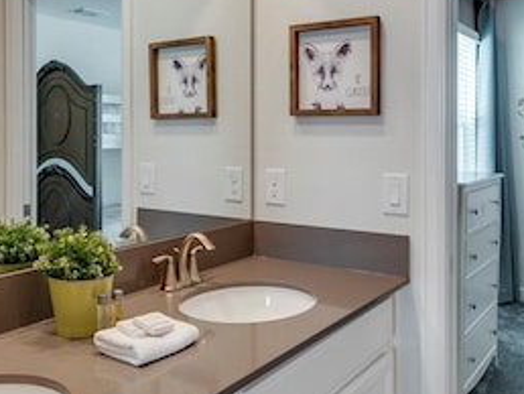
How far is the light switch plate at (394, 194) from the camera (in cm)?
178.0
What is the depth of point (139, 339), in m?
1.17
